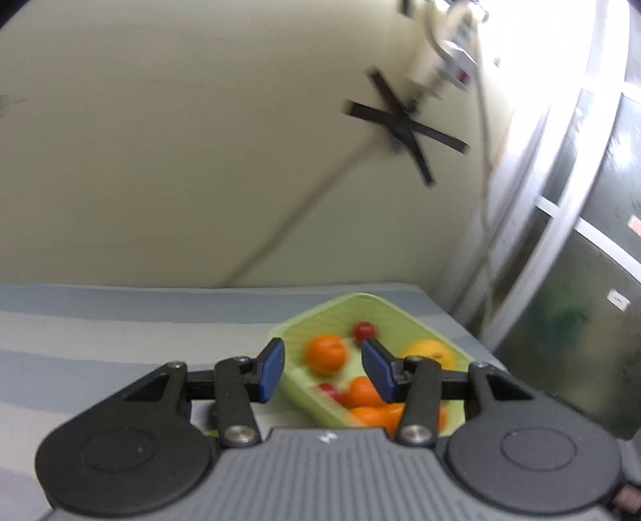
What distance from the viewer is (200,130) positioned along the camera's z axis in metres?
0.26

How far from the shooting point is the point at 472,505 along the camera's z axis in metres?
0.04

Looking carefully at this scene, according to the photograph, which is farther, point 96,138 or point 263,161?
point 263,161

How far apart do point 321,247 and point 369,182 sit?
4.42 inches

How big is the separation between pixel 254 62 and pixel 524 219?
1.675 feet

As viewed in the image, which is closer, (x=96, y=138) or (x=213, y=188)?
(x=96, y=138)

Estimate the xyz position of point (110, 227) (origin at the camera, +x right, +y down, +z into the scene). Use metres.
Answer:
(-0.240, -0.052, 0.264)

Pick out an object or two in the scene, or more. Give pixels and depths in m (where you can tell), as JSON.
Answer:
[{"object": "red cherry tomato", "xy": [364, 330]}, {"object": "big yellow fruit", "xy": [430, 352]}, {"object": "light green basket", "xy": [371, 308], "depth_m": 0.349}]

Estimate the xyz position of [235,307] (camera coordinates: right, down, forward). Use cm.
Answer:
(-11.0, 4.0, 34.6)

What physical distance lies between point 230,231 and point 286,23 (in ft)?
0.81

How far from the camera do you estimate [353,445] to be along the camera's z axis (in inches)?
2.16

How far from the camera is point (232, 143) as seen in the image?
0.28 m

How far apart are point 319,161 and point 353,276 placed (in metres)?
0.20

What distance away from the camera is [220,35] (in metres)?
0.20

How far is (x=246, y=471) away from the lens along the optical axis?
4.6 cm

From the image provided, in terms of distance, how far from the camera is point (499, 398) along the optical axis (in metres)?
0.08

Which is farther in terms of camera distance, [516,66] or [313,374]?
[516,66]

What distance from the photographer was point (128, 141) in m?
0.23
